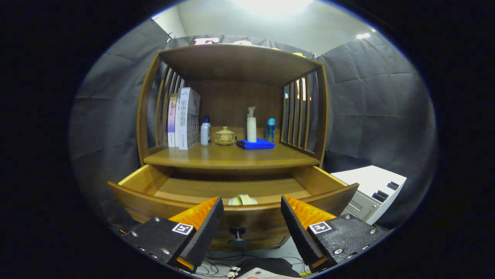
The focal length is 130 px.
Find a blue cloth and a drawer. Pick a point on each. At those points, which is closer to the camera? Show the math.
Blue cloth: pixel (262, 144), depth ≈ 50.4 cm
Drawer: pixel (160, 191), depth ≈ 30.0 cm
Compare the depths: 30.0 < 50.4
Closer to the camera: drawer
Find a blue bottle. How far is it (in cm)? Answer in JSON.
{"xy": [270, 128], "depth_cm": 57.1}
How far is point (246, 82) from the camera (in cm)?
59.8
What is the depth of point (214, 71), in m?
0.450
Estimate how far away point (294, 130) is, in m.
0.539
